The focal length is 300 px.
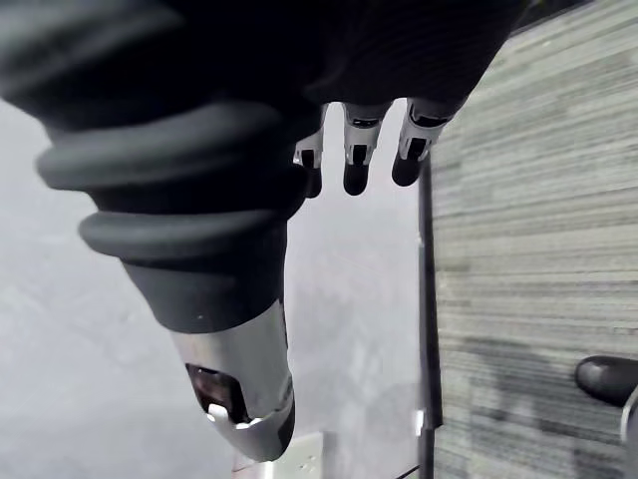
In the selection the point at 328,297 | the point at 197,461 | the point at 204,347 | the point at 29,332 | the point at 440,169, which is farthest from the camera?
the point at 440,169

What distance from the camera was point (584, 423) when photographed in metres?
0.453

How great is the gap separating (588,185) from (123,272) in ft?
2.278

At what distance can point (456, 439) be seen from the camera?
564mm

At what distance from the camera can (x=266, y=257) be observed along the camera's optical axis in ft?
0.188

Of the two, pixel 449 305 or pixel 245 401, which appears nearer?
pixel 245 401

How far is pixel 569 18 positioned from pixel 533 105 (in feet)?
0.614

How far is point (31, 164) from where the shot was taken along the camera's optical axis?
196 millimetres

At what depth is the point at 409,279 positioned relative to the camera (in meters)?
0.590

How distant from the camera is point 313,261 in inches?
15.33

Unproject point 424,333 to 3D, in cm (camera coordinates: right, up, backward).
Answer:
(23.1, -16.6, -61.0)

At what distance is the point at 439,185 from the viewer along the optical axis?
0.693 meters

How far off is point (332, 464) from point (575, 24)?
888 mm

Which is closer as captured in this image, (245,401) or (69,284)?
(245,401)

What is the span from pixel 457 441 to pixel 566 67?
742 mm

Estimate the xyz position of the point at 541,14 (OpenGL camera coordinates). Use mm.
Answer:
(484, 494, -616)

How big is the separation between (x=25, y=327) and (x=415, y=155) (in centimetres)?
25.1

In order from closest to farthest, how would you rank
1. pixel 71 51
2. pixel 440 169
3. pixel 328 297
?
1. pixel 71 51
2. pixel 328 297
3. pixel 440 169

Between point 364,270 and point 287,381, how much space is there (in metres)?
0.401

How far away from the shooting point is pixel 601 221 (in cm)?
49.1

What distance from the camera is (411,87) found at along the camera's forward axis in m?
0.069

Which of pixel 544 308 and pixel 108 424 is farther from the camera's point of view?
pixel 544 308

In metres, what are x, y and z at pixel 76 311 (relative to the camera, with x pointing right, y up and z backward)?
(-0.159, -0.041, -0.207)
